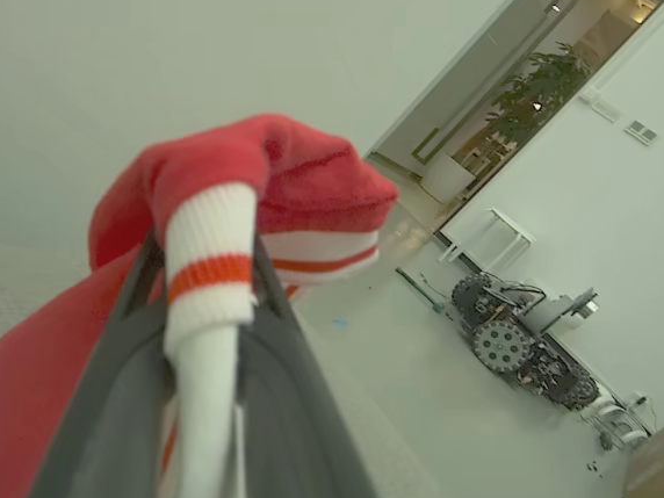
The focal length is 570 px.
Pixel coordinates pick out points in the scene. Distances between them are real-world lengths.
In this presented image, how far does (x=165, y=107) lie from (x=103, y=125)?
8.9cm

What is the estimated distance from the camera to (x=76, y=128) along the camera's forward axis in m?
0.649

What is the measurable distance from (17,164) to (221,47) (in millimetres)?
301

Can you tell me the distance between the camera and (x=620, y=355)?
11.044 ft

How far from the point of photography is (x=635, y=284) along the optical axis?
338.2 cm

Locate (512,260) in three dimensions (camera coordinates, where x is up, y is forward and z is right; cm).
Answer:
(-5.6, 376.5, 103.8)

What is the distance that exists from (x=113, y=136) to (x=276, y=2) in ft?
0.905

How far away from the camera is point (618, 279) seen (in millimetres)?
3436

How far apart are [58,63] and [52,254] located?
279 mm

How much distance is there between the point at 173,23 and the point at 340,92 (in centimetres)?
38.3

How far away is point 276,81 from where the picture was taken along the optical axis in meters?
0.833

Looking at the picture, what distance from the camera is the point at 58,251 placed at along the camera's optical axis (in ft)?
1.355

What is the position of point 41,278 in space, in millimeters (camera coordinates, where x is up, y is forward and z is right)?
(-23, 373, -203)

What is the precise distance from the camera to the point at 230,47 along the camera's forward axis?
72.3cm

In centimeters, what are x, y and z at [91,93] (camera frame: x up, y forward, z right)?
(18.6, 62.6, -28.2)

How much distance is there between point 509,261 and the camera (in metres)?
3.779

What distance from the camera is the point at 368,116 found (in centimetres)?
107.5

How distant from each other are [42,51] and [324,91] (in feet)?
1.592
